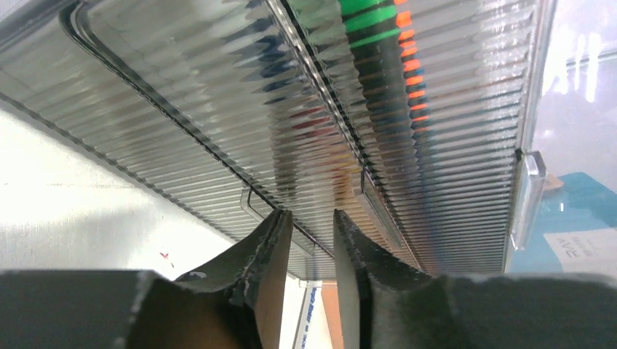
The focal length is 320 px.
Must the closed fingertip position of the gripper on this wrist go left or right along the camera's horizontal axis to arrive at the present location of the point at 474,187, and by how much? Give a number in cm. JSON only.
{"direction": "right", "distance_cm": 5.9}

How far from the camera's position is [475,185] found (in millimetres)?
110

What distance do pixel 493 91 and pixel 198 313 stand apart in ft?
0.271

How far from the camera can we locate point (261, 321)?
0.075 m

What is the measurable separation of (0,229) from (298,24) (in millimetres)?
117

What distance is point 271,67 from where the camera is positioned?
0.266ft

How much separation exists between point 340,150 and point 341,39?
0.132 feet

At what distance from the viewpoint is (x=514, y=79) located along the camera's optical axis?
0.248ft

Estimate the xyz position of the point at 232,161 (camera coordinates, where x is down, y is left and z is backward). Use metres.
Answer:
(-0.006, 0.030, -0.120)

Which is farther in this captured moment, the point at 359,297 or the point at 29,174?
the point at 29,174

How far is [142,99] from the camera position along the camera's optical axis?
0.316ft

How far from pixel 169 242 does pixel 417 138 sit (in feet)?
0.433

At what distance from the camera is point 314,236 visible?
0.180m

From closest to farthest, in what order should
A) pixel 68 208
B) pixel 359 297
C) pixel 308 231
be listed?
pixel 359 297
pixel 68 208
pixel 308 231

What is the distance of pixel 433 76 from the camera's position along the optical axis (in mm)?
78

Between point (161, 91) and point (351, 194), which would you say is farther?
point (351, 194)

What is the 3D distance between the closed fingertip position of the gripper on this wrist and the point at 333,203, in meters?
0.014

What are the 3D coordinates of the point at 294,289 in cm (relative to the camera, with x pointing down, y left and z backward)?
(9.5, 1.6, -26.7)

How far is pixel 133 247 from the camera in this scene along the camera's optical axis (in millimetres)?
143

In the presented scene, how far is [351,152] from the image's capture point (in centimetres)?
10.5

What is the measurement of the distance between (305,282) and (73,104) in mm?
225

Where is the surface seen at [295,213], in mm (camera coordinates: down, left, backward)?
(18, 8, -154)

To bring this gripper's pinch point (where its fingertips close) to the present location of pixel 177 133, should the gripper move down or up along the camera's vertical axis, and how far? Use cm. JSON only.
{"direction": "up", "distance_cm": 3.3}

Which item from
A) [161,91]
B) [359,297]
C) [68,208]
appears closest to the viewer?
[359,297]

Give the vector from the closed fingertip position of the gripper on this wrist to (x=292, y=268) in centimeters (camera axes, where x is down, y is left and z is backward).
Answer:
(5.1, 1.4, -9.1)

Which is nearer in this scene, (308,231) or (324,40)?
(324,40)
